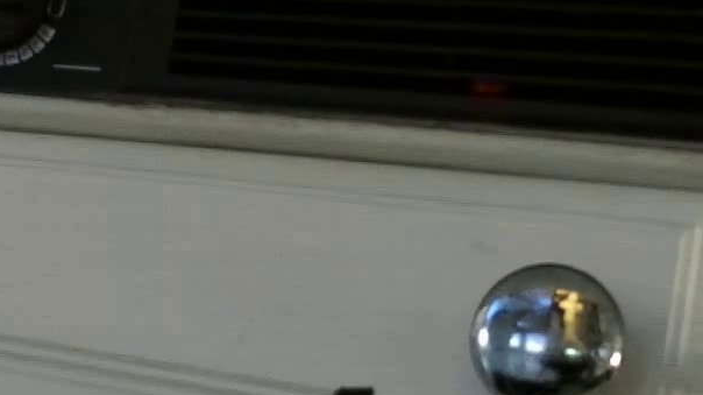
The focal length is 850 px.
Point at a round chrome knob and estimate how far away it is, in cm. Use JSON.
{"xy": [548, 319], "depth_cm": 18.0}
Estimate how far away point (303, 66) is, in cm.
21.2
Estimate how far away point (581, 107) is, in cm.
19.4
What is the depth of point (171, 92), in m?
0.221
